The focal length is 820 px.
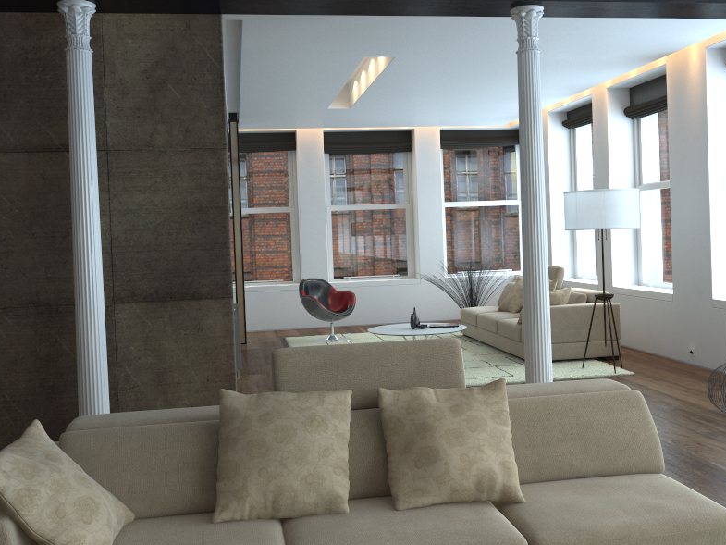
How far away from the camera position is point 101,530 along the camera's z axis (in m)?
2.64

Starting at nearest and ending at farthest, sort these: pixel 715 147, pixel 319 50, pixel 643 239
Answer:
pixel 319 50, pixel 715 147, pixel 643 239

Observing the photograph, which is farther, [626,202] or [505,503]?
[626,202]

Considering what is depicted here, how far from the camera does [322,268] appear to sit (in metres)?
12.5

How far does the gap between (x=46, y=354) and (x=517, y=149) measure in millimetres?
9417

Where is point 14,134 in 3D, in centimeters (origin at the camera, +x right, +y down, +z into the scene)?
(-225, -89, 530)

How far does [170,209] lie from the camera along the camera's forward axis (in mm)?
5470

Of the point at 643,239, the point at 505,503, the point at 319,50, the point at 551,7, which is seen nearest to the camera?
the point at 505,503

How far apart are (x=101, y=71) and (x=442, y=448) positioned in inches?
143

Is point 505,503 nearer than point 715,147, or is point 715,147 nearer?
point 505,503

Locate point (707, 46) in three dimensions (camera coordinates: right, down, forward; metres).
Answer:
(3.17, -2.07, 7.43)

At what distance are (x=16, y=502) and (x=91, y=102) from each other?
3223 millimetres

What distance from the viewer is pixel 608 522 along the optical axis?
9.22ft

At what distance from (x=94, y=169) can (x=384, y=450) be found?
294cm

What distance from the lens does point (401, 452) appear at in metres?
3.11

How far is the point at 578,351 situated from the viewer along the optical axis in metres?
8.36

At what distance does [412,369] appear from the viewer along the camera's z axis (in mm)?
3352

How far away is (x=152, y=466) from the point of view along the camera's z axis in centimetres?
307

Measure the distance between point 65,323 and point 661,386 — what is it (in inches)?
190

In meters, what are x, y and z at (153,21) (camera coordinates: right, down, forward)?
(-1.38, -1.66, 5.40)

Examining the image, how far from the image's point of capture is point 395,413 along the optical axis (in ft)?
10.5

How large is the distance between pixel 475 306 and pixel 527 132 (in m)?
6.17

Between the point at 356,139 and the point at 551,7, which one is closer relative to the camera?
the point at 551,7
